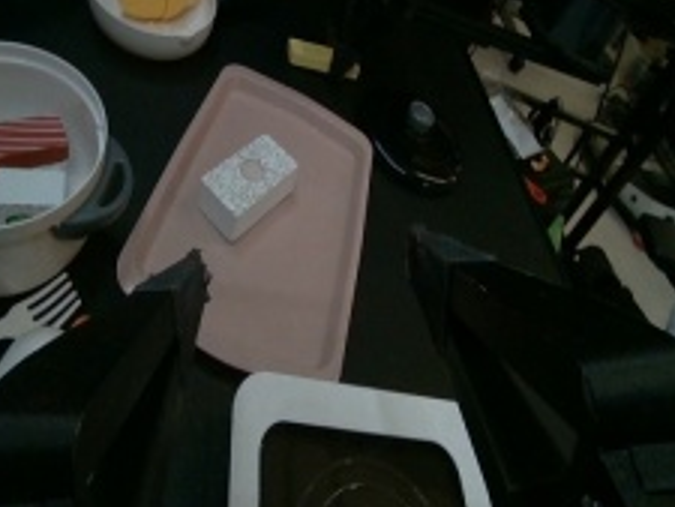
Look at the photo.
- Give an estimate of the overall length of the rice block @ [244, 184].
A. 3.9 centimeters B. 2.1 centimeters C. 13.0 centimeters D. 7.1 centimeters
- D
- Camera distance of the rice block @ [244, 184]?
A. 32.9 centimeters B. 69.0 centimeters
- A
